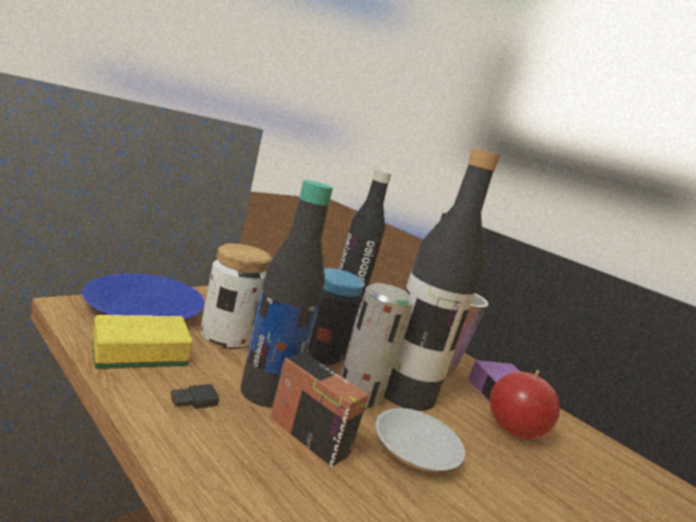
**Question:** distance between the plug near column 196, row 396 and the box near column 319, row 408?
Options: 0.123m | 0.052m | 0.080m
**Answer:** 0.123m

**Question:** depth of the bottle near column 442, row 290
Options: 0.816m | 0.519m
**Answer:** 0.519m

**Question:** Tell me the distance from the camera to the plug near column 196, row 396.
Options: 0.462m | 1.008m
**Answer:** 0.462m

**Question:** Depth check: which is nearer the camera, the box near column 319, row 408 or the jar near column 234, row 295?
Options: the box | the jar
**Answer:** the box

